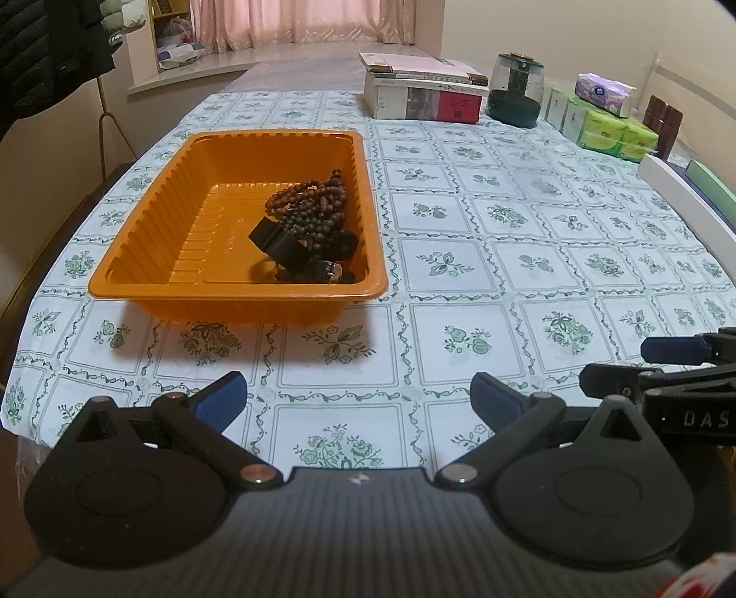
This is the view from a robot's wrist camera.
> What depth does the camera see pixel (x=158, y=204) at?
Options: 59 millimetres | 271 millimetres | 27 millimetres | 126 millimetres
271 millimetres
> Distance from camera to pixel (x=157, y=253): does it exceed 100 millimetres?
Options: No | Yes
Yes
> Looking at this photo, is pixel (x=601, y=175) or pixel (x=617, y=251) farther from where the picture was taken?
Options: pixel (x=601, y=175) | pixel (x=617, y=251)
pixel (x=601, y=175)
